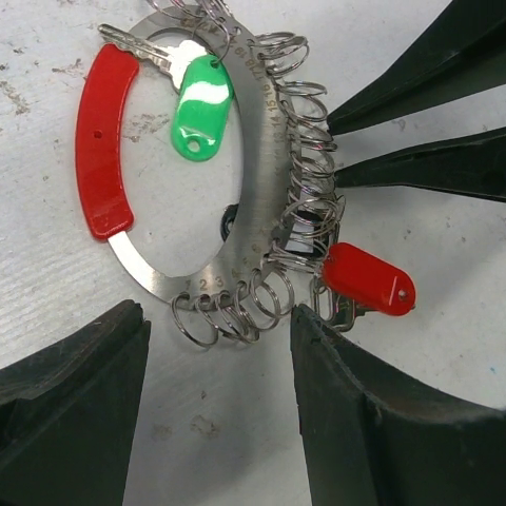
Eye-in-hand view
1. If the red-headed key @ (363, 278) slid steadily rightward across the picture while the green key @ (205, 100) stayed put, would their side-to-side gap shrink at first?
No
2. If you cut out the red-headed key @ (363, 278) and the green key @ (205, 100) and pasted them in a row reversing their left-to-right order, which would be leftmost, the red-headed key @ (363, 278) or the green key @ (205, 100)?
The red-headed key
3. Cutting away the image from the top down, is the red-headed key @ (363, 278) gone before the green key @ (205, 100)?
No
